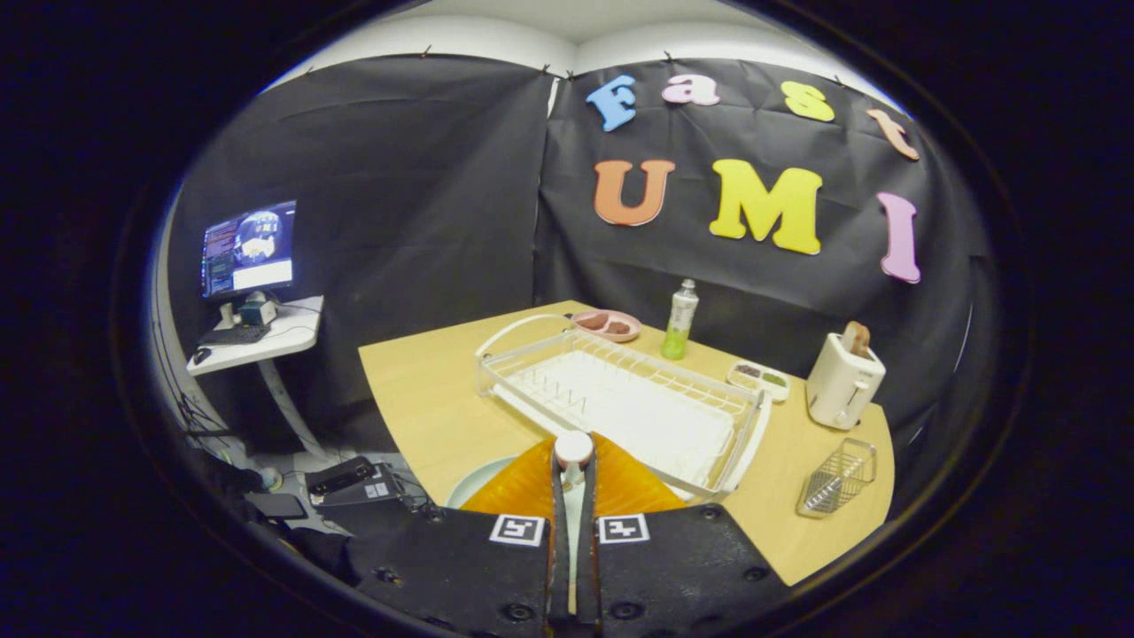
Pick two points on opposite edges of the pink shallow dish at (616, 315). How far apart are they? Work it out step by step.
Physical size ≈ 19.9 cm
Edges: (576, 312), (639, 333)
Size in the image = sqrt((639 - 576)^2 + (333 - 312)^2) = 66 px
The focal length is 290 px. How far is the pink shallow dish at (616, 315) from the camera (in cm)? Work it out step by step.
Distance = focal length * physical size / size in the image = 290 * 19.9 / 66 = 87.4 cm
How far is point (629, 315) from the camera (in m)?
0.88
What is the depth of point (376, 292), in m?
0.75
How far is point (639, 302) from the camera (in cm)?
94.0
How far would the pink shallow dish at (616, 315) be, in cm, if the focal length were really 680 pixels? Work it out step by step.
Distance = focal length * physical size / size in the image = 680 * 19.9 / 66 = 205.0 cm
